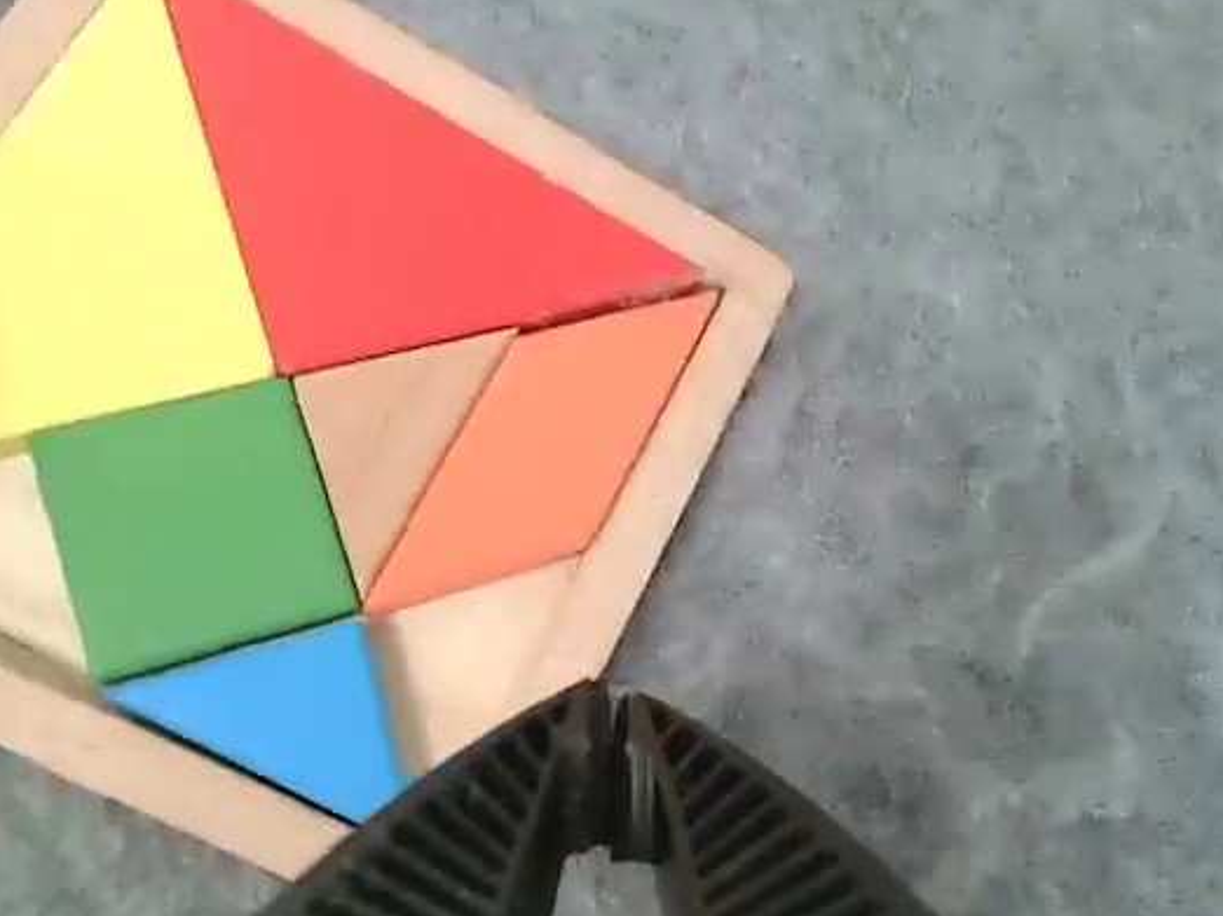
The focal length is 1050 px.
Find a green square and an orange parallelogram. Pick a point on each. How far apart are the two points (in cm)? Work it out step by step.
Green square: pixel (190, 516), depth ≈ 14.9 cm
Orange parallelogram: pixel (556, 446), depth ≈ 16.2 cm
Gap in the image plane ≈ 5.1 cm
Depth gap = 16.2 - 14.9 = 1.3 cm
Straight-line distance = √(gap in the image plane² + depth gap²) = √(5.1² + 1.3²) = 5.3 cm
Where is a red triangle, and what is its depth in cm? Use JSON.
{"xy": [392, 200], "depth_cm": 16.2}
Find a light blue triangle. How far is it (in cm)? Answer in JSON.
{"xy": [284, 718], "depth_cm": 14.9}
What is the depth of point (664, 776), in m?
0.11
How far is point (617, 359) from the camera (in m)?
0.17
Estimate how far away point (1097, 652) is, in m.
0.19
